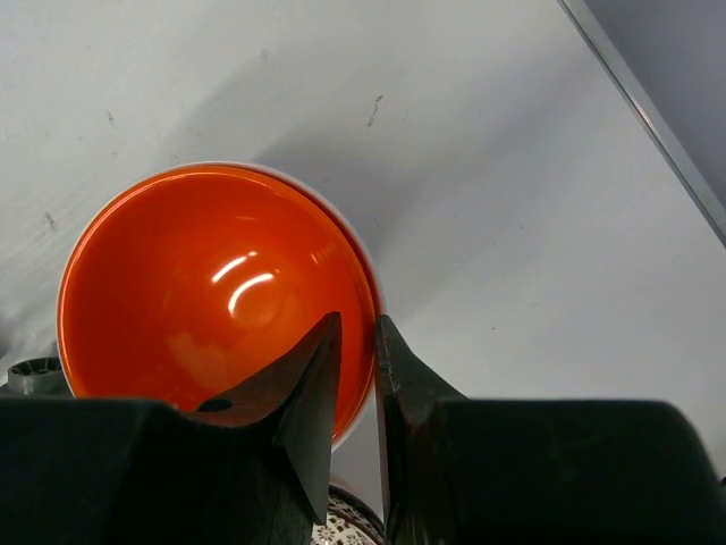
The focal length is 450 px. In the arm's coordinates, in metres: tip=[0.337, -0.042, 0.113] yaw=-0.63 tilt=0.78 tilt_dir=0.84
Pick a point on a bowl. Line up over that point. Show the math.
Bowl: at (217, 284)
Spot straight below the gripper: (355, 321)
Offset right in the image ≈ -0.056 m
Offset up in the image ≈ 0.009 m
Image right, in the arm's axes = (cos(yaw), sin(yaw)) = (cos(-0.63), sin(-0.63)) = (0.808, -0.589)
Image up, in the arm's axes = (-sin(yaw), cos(yaw)) = (0.589, 0.808)
Move = offset right × image right + offset up × image up = -0.056 × (0.808, -0.589) + 0.009 × (0.589, 0.808) = (-0.040, 0.040) m
New position = tip + move = (0.337, -0.042) + (-0.040, 0.040) = (0.297, -0.002) m
Length of the move = √((-0.040)² + 0.040²) = 0.057 m
Already lined up (within 0.02 m)? 0.057 ≥ 0.02, so no
